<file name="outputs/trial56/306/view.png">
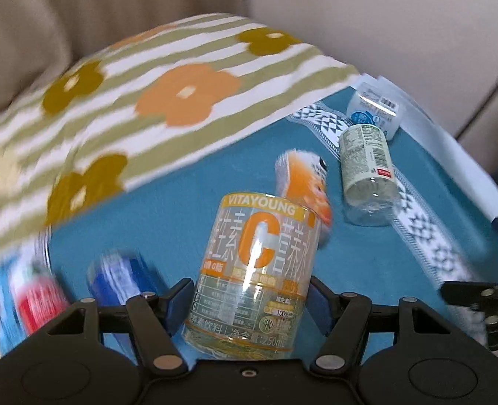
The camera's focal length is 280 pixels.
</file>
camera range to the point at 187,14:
110.4 centimetres
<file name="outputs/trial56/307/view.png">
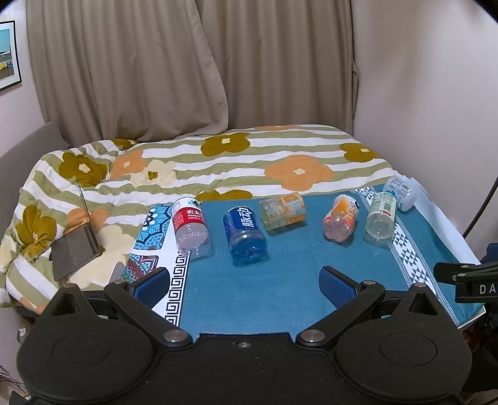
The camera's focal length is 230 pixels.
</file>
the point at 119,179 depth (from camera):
106.4 centimetres
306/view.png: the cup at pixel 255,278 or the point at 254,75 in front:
the cup at pixel 255,278
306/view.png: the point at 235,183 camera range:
32.4 centimetres
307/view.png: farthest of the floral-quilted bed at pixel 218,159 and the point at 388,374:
the floral-quilted bed at pixel 218,159
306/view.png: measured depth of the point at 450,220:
29.1 centimetres
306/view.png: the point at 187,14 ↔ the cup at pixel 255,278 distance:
141.6 centimetres
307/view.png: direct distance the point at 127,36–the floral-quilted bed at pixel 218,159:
103.9 centimetres
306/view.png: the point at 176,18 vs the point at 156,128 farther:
the point at 176,18
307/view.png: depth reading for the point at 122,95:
123.3 centimetres
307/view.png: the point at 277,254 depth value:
41.2 centimetres
